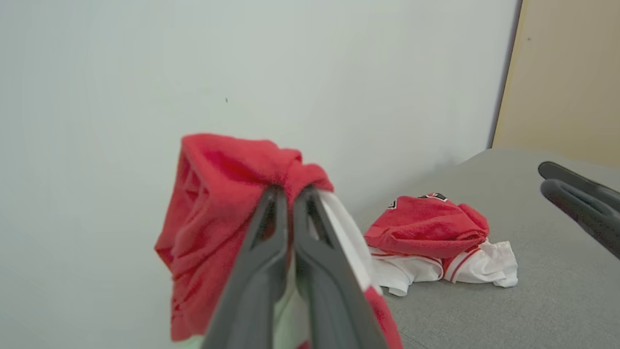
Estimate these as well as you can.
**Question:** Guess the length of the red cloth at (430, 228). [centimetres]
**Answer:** 16.3 cm.

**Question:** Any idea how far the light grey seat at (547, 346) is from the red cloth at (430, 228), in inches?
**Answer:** 7.7 in.

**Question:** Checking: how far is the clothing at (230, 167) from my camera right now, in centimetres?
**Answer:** 10.3 cm.

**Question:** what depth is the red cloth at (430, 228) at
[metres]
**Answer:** 0.513 m.

